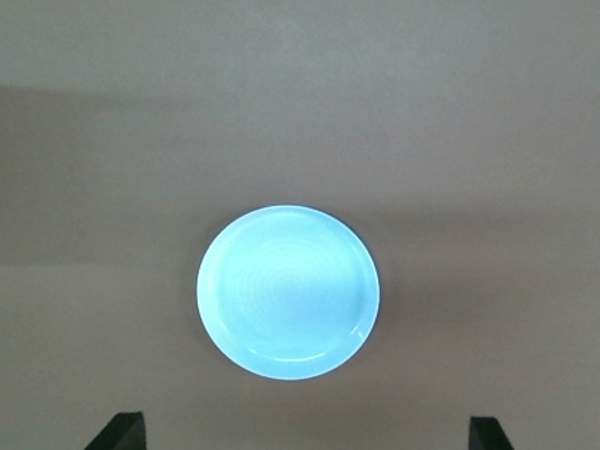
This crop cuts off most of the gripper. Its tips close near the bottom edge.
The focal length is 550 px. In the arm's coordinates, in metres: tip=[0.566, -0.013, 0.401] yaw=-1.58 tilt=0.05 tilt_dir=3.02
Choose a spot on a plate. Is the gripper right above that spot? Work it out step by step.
Plate: at (286, 278)
Where the gripper would land: (336, 224)
Error right in the image ~ -0.054 m
Error up in the image ~ -0.058 m
Image right, in the arm's axes = (cos(yaw), sin(yaw)) = (cos(-1.58), sin(-1.58)) = (-0.009, -1.000)
Image up, in the arm's axes = (-sin(yaw), cos(yaw)) = (1.000, -0.009)
Move = error right * image right + error up * image up = -0.054 * (-0.009, -1.000) + (-0.058) * (1.000, -0.009) = (-0.058, 0.055) m
Goal = tip + move = (0.566, -0.013) + (-0.058, 0.055) = (0.508, 0.042) m
Distance to move = sqrt((-0.058)**2 + 0.055**2) = 0.080 m
Lined up (within 0.02 m)? 0.080 >= 0.02, so no
